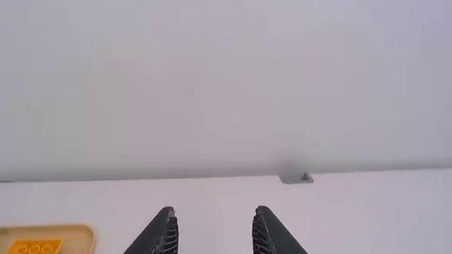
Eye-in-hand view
Where does the wooden tray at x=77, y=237 sit, left or right, with respect to the gripper? -> Left.
How much up-down offset separates the wooden tray from the TCP's approach line in the tool frame? -> Down by 29.1 centimeters.
The wooden tray — how far ahead of the fingertips along the approach axis? -> About 25.3 centimeters.
